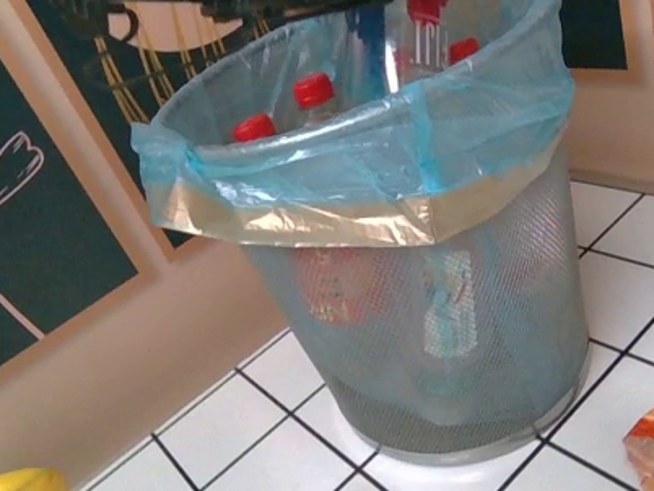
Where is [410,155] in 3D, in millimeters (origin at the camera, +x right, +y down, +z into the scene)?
(39, -42, 297)

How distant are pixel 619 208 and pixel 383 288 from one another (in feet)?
1.24

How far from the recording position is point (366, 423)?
1.571ft

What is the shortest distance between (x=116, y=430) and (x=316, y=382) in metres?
0.24

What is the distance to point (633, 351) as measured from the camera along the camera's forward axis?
481 mm

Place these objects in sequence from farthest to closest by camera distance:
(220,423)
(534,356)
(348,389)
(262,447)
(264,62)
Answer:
1. (220,423)
2. (262,447)
3. (264,62)
4. (348,389)
5. (534,356)

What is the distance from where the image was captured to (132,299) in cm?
65.8

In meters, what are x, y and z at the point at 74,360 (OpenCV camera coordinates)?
(-0.249, 0.113, 0.638)

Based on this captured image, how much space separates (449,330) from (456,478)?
0.13 metres

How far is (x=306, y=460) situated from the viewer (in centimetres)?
51.5

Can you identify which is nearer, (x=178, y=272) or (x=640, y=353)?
(x=640, y=353)

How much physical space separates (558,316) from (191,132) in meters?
0.28

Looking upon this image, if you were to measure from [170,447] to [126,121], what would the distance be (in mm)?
308

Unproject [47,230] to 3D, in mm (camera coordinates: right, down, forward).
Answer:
(-255, -14, 598)

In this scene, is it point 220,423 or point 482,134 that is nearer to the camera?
point 482,134

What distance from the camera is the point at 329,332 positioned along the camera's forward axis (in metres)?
0.41

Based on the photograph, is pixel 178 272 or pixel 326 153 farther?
pixel 178 272

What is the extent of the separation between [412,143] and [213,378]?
42.9 centimetres

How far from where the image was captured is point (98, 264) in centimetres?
63.1

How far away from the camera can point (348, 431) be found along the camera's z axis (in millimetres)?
523

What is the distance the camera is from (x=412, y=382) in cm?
41.8

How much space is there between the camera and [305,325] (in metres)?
0.43

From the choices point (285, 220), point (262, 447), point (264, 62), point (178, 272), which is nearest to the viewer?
point (285, 220)
